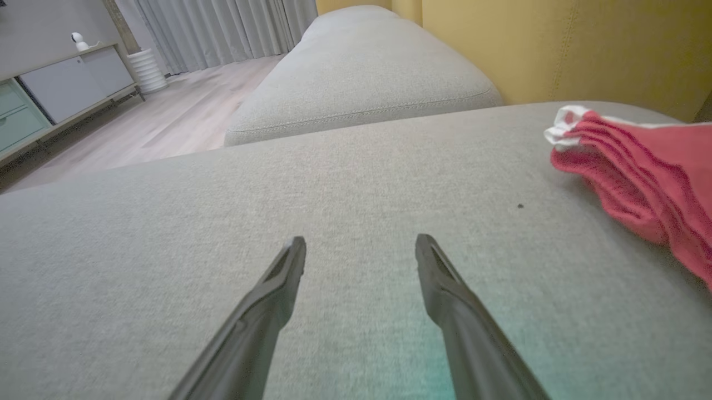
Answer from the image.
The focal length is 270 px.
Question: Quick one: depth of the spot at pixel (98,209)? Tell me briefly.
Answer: That's 26.6cm.

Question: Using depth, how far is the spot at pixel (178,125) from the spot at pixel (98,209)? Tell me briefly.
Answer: Somewhere around 178.9cm.

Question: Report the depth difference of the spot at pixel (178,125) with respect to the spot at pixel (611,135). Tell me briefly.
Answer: My estimate is 156.3cm.

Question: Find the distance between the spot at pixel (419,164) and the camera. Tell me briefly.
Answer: 23.7cm.

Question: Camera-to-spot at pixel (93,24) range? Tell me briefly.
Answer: Depth: 230.8cm.

